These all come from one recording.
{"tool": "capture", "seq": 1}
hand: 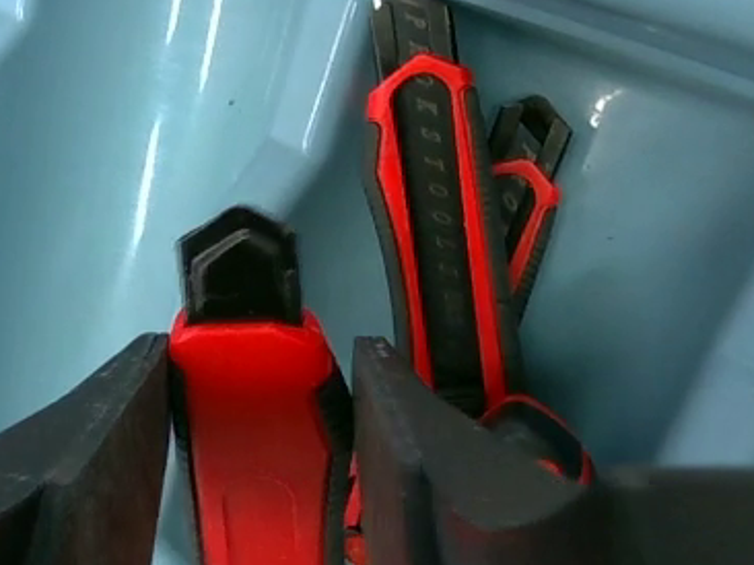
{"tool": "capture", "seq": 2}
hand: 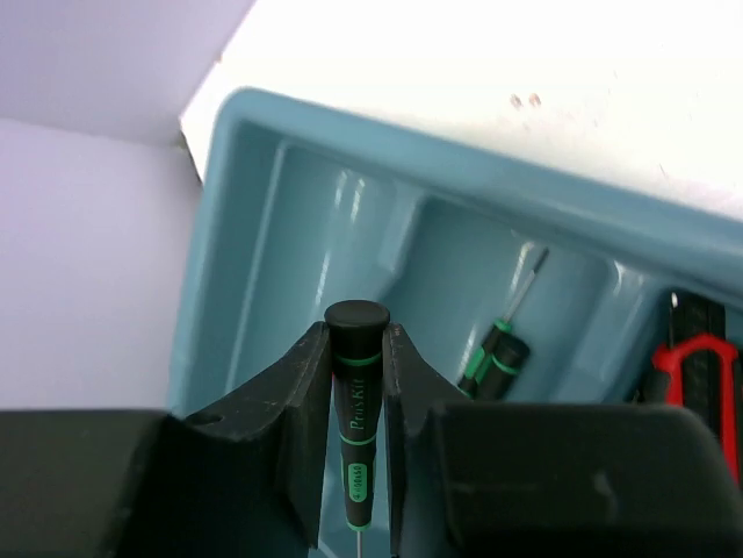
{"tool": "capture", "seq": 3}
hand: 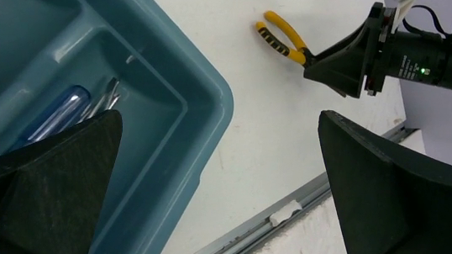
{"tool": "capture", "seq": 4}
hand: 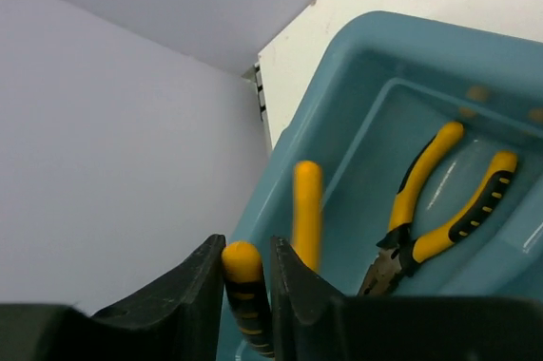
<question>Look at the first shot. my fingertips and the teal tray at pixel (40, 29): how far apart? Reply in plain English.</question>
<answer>I estimate 16.6 cm.</answer>
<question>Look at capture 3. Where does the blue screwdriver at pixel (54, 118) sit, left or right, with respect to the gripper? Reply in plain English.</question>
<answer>left</answer>
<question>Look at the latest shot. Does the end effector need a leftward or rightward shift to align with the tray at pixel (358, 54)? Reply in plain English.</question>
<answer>Easy: right.</answer>
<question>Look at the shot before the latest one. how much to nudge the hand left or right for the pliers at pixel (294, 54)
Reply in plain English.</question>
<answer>Maybe 9.2 cm to the right.</answer>
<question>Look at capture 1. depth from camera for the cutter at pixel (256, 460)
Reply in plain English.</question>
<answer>Looks like 13.6 cm.</answer>
